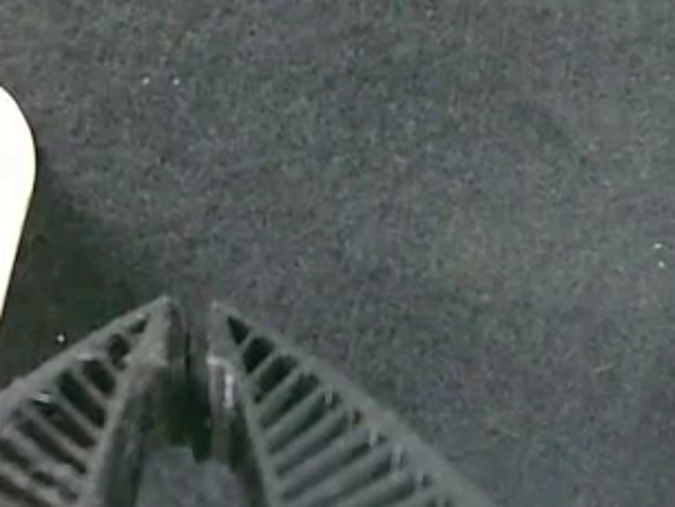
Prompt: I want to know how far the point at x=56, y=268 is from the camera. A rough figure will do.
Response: roughly 6 inches

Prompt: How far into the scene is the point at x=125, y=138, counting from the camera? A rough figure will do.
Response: roughly 7 inches

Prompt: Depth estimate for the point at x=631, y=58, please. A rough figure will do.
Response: roughly 7 inches

